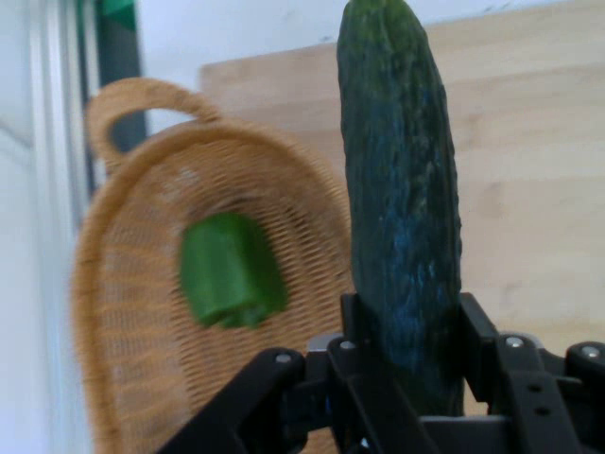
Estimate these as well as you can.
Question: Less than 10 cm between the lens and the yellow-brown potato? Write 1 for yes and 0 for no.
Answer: not in this picture

Question: Can the camera see the basket right now? Write 1 for yes and 0 for no.
Answer: 1

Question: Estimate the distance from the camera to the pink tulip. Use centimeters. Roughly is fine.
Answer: not in the image

Question: Is a green pepper in the frame? Write 1 for yes and 0 for no.
Answer: 1

Question: Tell me the distance from the viewpoint to the cucumber. Use centimeters. Roughly is fine.
Answer: 15 cm

Question: how about pixel (151, 133), is it farther than 25 cm from the camera
Write 1 for yes and 0 for no.
Answer: 1

